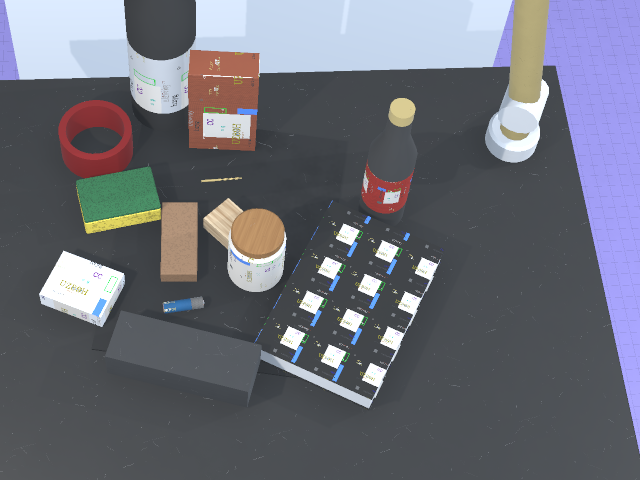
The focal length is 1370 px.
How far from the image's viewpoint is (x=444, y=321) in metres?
1.736

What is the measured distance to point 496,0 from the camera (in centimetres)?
222.2

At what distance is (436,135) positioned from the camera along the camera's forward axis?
1.880 m

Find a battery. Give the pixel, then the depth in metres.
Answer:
[183, 305], 1.702 metres

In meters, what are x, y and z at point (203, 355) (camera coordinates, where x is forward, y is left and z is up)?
(1.633, 0.139, -0.138)

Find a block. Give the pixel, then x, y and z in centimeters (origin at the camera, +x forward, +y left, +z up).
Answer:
(183, 358), at (162.9, 16.3, -14.1)

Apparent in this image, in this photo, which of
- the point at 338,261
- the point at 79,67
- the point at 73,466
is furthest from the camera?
the point at 79,67

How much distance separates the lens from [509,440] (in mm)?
1660

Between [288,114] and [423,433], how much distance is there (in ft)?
1.621

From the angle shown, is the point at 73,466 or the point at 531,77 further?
the point at 531,77

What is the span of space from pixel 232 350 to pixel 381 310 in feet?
0.642

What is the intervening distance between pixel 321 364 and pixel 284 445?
0.350 feet

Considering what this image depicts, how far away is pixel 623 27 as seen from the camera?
2.971 meters

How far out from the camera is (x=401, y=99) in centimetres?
162.0

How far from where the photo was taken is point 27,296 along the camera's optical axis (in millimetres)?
1710

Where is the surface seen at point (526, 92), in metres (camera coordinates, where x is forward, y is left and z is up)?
(1.752, -0.265, 0.189)

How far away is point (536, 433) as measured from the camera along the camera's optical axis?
1.668 metres

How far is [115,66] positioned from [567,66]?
1.071 meters

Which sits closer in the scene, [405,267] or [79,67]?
[405,267]
